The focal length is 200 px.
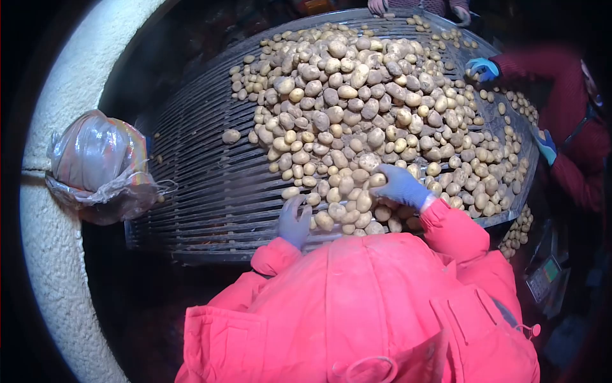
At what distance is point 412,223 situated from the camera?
499 millimetres

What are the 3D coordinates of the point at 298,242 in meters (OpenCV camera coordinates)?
(-0.046, 0.091, 0.441)

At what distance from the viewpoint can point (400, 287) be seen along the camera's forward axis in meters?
0.175

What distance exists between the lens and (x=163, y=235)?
0.782 meters

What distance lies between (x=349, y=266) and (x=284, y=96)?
0.508m

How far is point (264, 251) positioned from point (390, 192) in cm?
30.8

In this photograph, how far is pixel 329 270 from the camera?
224mm

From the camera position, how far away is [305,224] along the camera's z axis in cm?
45.3

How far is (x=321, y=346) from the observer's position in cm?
13.3

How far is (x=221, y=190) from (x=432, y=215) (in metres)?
0.685

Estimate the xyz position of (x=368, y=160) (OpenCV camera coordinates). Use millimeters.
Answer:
(131, -108, 495)

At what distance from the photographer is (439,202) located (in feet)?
1.123

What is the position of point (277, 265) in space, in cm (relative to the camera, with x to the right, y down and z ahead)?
(-8.6, 13.1, 38.5)

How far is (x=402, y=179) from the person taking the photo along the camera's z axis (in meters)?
0.402

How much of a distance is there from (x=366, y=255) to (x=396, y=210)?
30.5 cm

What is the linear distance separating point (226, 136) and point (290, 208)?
15.98 inches

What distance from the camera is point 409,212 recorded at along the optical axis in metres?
0.499
